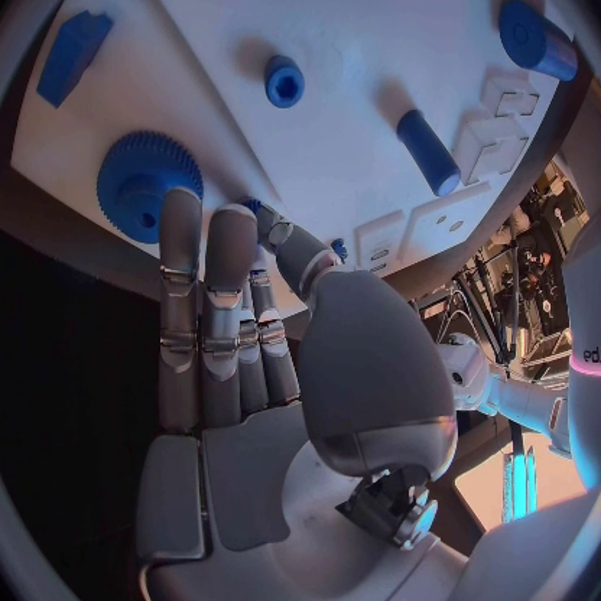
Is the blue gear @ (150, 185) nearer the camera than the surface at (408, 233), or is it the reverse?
blue gear @ (150, 185)
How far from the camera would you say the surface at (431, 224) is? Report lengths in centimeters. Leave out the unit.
18.9
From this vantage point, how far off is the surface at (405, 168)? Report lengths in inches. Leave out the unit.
4.2
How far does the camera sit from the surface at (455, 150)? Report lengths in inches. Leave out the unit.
4.2
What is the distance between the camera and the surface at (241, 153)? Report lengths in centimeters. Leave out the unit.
9.0
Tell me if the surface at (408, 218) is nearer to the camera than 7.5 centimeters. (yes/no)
no
